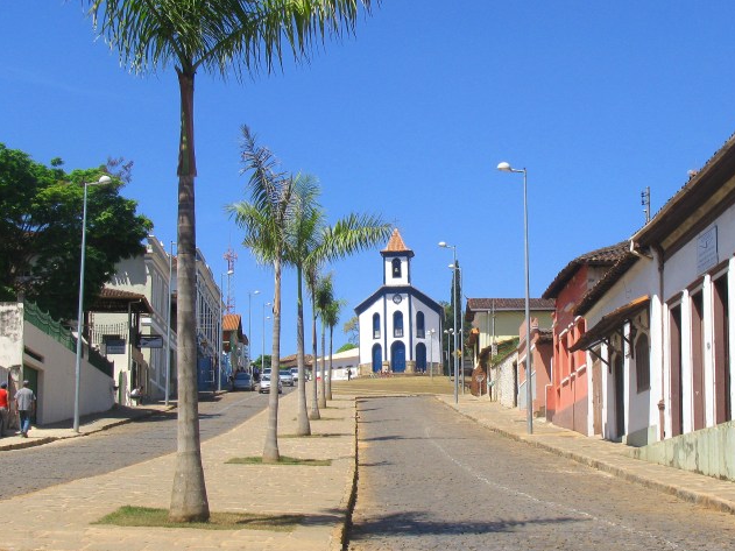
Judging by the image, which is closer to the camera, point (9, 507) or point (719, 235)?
point (9, 507)

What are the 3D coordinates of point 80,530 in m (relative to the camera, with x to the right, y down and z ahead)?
(-2.29, 2.04, 8.60)

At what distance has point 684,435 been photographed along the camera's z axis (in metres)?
18.0

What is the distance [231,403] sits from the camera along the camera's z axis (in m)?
52.9

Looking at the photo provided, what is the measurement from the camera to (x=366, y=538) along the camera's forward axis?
9962mm

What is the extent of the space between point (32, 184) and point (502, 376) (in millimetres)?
26812

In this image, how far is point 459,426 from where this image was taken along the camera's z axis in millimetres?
36673

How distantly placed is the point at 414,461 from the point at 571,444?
24.7 ft

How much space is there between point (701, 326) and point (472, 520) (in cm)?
1084

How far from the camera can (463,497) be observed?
44.9 ft

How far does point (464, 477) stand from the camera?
17.1m

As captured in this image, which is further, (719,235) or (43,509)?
(719,235)

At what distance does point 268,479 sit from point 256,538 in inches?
262

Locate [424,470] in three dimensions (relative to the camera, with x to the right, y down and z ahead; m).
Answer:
(0.99, 3.39, 18.68)

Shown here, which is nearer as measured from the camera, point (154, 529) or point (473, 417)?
point (154, 529)

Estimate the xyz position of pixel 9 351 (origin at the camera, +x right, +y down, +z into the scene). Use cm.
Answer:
(-1093, 232, 3300)

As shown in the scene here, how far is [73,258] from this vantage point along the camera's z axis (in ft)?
139

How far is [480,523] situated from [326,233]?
1483cm

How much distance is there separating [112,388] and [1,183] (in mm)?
11632

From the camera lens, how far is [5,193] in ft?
129

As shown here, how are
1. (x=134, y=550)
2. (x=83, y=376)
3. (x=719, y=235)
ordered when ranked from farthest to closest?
(x=83, y=376)
(x=719, y=235)
(x=134, y=550)

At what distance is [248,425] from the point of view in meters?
35.3

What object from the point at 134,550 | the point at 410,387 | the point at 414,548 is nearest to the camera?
the point at 134,550
